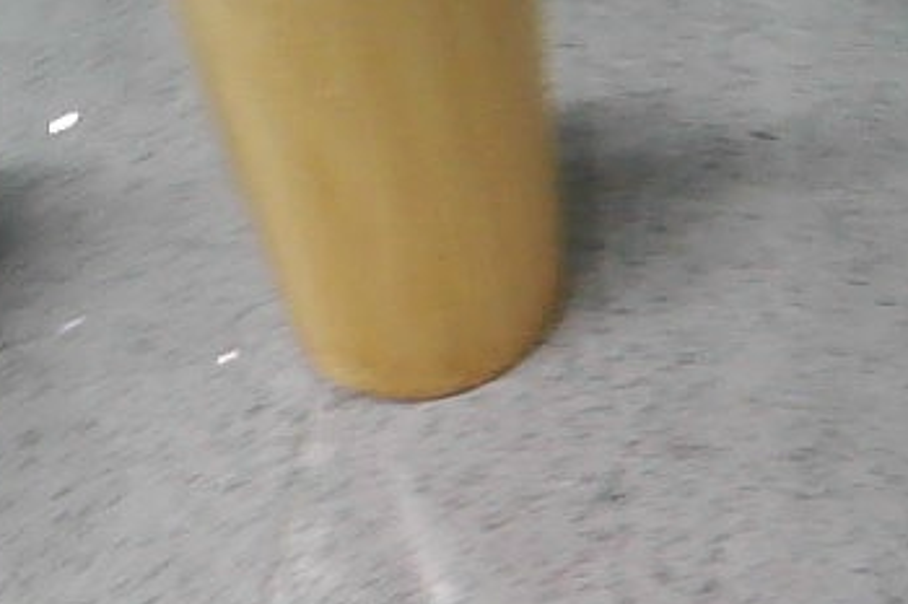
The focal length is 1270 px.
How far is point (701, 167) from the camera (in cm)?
38.0
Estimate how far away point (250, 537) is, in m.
0.33
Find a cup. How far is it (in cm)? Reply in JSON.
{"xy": [364, 32], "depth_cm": 25.1}
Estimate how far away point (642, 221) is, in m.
0.37
